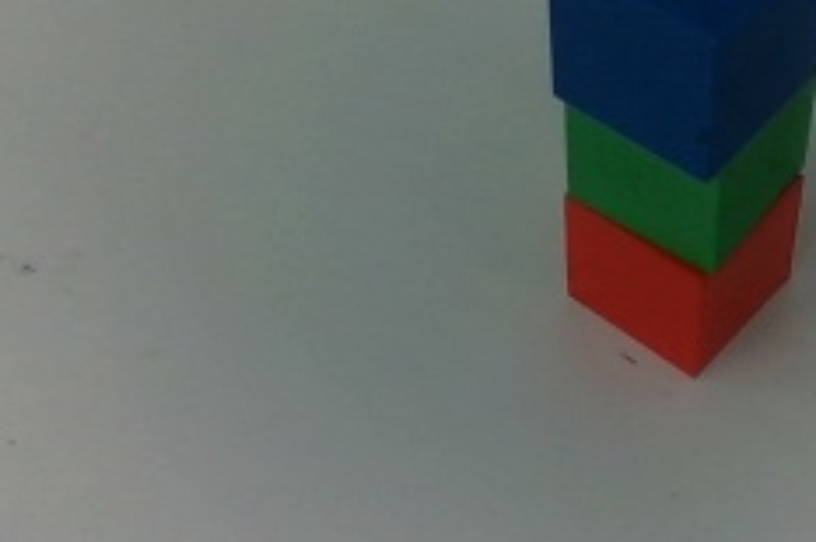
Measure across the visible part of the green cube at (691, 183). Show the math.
Physical size ≈ 6.0 cm
Opposite edges: (577, 195), (796, 173)
Apparent size = √((796 - 577)² + (195 - 173)²) = 220 px
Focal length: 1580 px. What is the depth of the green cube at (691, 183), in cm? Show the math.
Distance = focal length × physical size / apparent size = 1580 × 6.0 / 220 = 43.1 cm
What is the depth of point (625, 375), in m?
0.464
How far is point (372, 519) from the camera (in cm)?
43.4
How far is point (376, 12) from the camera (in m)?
0.557
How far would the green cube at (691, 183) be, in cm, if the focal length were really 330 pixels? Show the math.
Distance = focal length × physical size / apparent size = 330 × 6.0 / 220 = 9.0 cm
